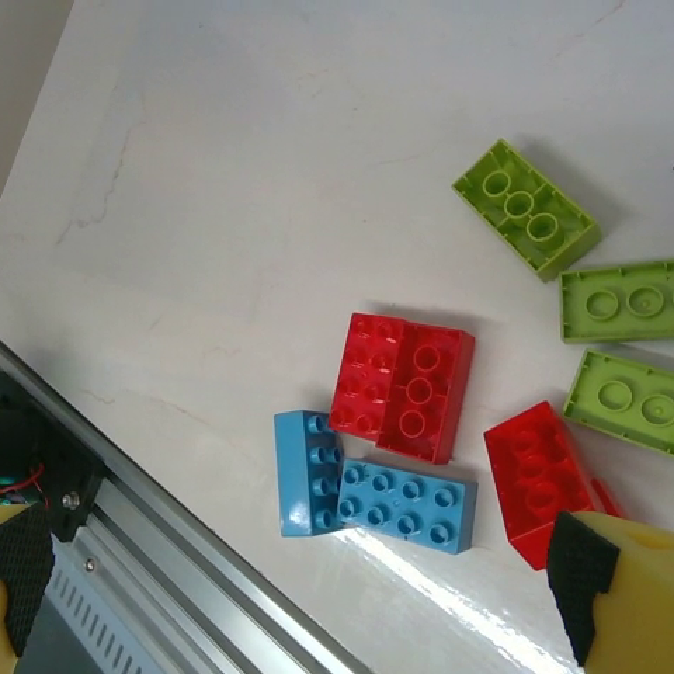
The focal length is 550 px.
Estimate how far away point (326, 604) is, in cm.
29.5
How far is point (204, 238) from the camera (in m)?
0.40
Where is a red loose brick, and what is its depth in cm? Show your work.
Position in the image: (544, 480)
Endpoints: (501, 509), (580, 456)
Span in pixels = √((580 − 501)² + (509 − 456)²) = 95 px
Real span ≈ 3.7 cm
Distance = focal length × real span ÷ span in pixels = 550 × 3.7 ÷ 95 = 21.4 cm
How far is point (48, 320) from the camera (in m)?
0.51
